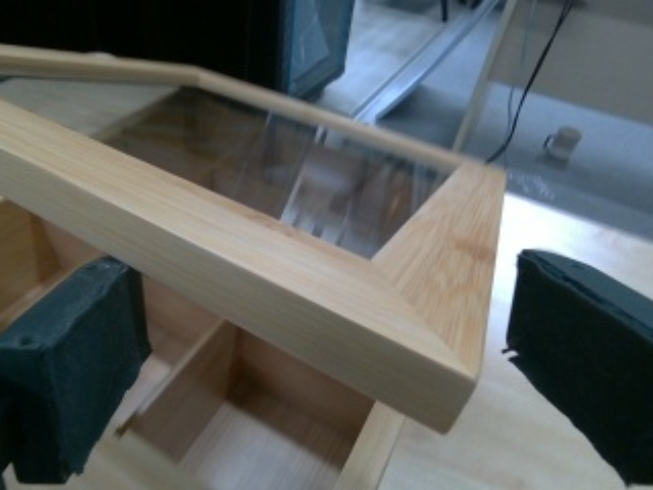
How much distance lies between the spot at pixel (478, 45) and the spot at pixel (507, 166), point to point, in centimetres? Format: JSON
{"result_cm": 125.0}

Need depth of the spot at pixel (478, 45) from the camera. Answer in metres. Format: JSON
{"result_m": 2.653}

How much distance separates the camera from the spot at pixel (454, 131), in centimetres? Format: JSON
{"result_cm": 187.3}

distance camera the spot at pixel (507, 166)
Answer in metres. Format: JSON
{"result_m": 1.764}

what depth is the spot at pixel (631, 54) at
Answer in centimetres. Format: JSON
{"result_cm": 128.1}

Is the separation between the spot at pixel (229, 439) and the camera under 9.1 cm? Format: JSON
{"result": false}

